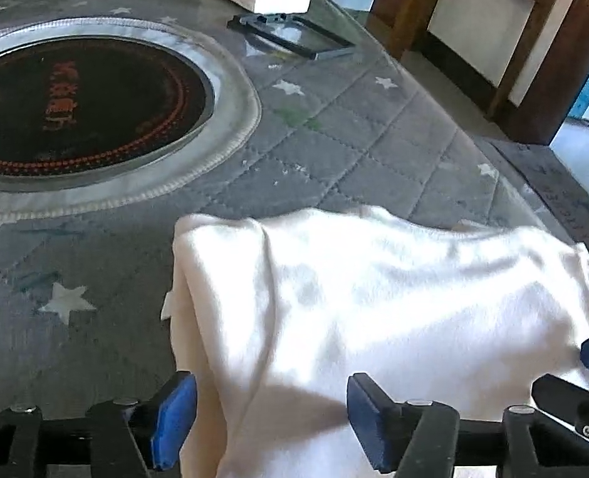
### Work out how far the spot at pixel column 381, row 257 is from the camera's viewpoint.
9.0 inches

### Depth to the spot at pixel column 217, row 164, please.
11.5 inches

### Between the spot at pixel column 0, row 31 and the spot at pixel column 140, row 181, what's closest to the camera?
The spot at pixel column 140, row 181

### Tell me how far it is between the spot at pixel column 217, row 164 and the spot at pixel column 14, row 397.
7.3 inches

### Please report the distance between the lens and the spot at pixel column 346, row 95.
15.8 inches

